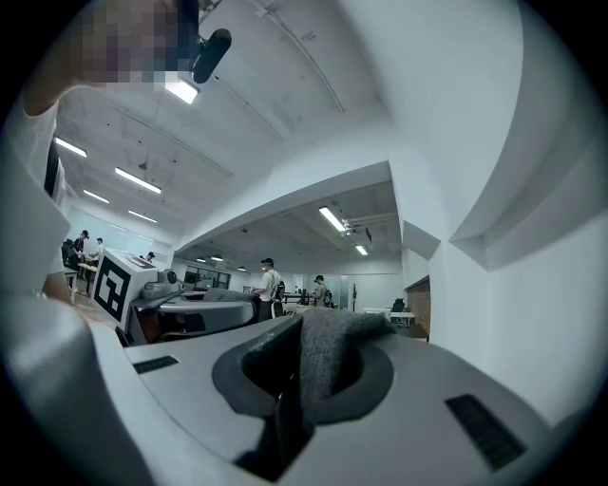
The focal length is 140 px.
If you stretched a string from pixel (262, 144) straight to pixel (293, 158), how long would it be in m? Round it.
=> 1.1 m
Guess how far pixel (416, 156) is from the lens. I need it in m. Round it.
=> 0.7 m
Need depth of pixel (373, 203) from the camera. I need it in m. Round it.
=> 3.1 m
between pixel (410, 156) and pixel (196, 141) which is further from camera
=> pixel (196, 141)
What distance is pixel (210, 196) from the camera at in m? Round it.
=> 3.4 m
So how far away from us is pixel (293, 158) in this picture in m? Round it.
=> 1.6 m
